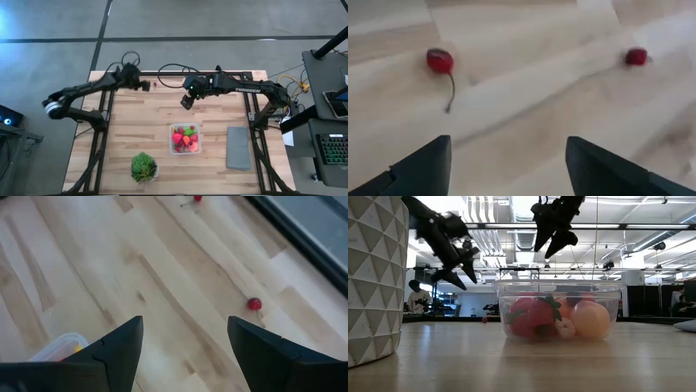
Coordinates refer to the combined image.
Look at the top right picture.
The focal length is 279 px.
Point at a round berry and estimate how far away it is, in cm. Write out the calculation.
Pixel: (636, 57)
Endpoints: (625, 56), (648, 56)
Apparent span = 648 − 625 = 23 px
Actual span ≈ 2.5 cm
Distance = focal length × actual span ÷ apparent span = 279 × 2.5 ÷ 23 = 30.3 cm
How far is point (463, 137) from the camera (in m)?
0.228
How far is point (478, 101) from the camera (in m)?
0.239
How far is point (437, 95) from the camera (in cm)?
22.6
